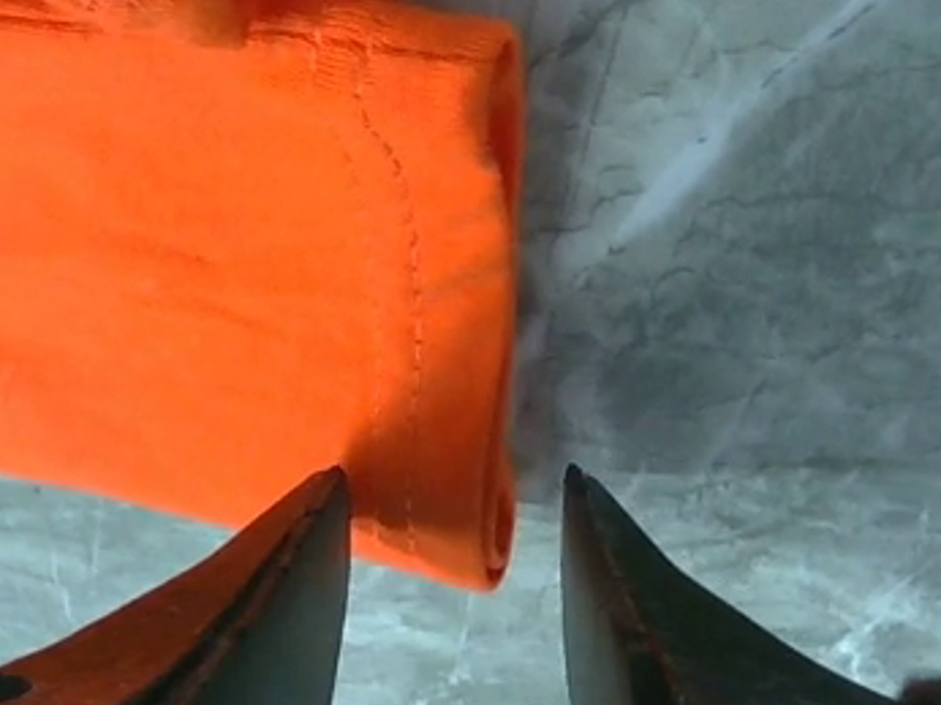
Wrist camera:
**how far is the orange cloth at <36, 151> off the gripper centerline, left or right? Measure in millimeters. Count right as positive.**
-52

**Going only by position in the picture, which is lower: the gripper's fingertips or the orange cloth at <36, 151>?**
the gripper's fingertips

